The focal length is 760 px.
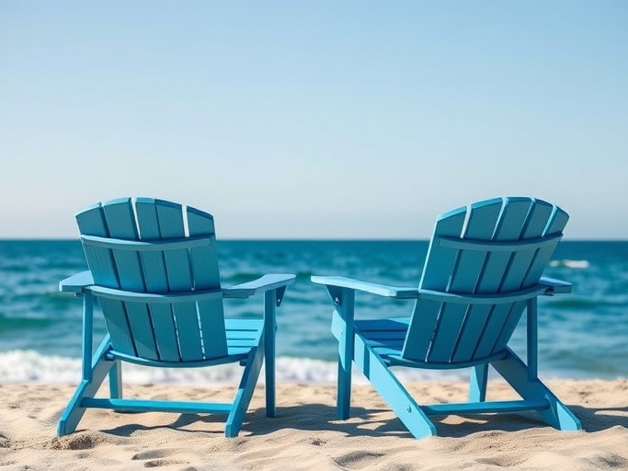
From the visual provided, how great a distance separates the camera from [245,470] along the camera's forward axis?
268cm

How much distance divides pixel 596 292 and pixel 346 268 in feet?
31.3

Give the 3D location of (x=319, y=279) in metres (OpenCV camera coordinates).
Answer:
(0.03, 0.20, 3.51)

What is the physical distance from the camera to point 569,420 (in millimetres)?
3268

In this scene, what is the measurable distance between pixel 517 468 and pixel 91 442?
169 centimetres

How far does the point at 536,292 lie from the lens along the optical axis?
3316 millimetres

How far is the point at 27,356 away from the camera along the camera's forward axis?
7.63 m

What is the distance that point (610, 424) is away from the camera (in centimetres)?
343

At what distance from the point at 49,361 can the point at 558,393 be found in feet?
16.1

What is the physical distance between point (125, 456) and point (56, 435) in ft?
1.66

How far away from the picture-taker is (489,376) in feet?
21.5

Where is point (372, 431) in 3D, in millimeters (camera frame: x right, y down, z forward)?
(259, 865, 3347)

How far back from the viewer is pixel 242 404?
3.28 metres

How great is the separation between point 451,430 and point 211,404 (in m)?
1.07

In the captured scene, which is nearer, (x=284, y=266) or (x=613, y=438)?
(x=613, y=438)

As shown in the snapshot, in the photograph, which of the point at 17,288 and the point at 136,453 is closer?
the point at 136,453

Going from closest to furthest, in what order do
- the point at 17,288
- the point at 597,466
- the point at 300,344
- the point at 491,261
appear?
the point at 597,466
the point at 491,261
the point at 300,344
the point at 17,288

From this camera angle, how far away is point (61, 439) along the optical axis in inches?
123

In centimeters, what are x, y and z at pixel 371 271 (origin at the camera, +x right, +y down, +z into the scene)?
(159, 101, 2120)

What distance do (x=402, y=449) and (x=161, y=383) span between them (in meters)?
3.68

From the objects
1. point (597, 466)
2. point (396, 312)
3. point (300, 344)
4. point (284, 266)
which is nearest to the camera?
point (597, 466)

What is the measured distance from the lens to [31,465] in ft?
8.97

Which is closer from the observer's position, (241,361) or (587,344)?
(241,361)
